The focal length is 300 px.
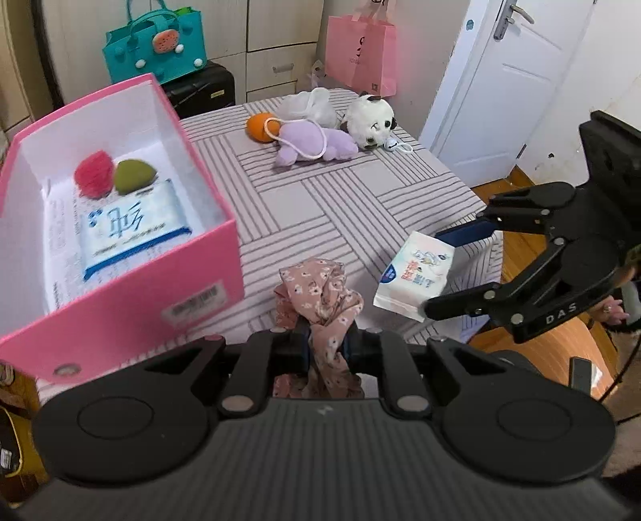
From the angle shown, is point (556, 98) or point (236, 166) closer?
point (236, 166)

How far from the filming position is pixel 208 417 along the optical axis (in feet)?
0.172

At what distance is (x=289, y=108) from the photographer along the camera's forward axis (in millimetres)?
369

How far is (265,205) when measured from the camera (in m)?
0.329

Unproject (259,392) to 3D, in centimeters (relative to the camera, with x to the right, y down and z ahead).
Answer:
(-1.5, 3.5, 6.5)

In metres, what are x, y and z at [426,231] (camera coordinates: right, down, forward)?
(0.122, -0.019, 0.342)

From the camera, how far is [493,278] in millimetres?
327

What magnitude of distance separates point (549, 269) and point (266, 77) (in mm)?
1274

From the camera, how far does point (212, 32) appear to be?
0.808m

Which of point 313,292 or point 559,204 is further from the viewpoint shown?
point 559,204

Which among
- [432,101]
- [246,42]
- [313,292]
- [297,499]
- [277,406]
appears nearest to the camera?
[297,499]

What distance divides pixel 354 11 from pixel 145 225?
1064 millimetres

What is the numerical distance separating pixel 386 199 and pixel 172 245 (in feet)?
0.825

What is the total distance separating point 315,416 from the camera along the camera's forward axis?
56 mm

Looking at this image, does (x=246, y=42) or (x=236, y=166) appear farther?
(x=246, y=42)

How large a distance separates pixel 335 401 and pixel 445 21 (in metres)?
0.953

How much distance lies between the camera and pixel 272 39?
98.1cm

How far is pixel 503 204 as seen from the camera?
23.2cm

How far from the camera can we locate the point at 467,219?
0.369m

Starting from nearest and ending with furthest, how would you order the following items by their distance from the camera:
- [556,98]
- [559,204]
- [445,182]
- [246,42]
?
[559,204]
[445,182]
[246,42]
[556,98]

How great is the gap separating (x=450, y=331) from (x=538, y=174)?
1.683 m

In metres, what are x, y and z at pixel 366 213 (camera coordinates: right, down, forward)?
(0.049, -0.039, 0.342)

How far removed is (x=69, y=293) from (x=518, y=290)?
379 mm
